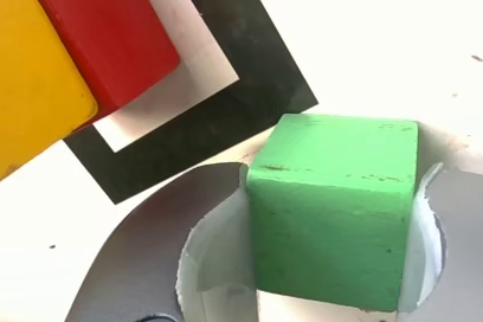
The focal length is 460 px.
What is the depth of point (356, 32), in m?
0.13
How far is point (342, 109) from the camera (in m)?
0.14
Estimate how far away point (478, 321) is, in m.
0.06
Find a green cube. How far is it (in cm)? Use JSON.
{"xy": [334, 212], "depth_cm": 10.9}
